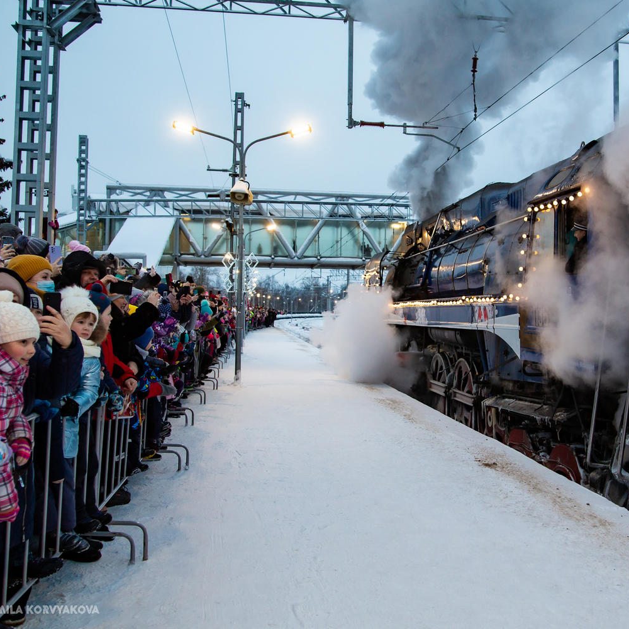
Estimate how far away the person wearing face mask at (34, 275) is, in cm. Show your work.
Opposite edges: (17, 255), (54, 291)
True size: about 30.7 cm
Size in the image = sqrt((54 - 17)^2 + (291 - 255)^2) = 52 px
Focal length: about 540 px
Distance = focal length * true size / size in the image = 540 * 30.7 / 52 = 318.8 cm
